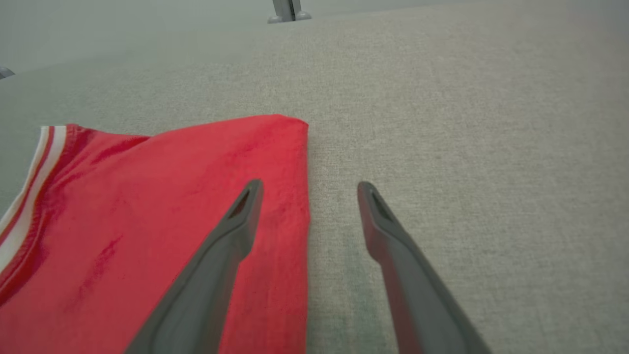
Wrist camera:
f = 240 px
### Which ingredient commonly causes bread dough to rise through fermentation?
Yeast.

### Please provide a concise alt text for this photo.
Gripper above red fabric on a grey surface.

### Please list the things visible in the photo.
Red fabric item with white-striped trim, two gripper fingers, grey textured surface, partially visible metallic object.

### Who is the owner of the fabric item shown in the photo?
The photo cannot reveal that.

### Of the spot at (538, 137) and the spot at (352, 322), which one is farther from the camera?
The spot at (538, 137) is deeper.

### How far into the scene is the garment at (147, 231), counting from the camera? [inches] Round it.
It's roughly 6 inches from the lens.

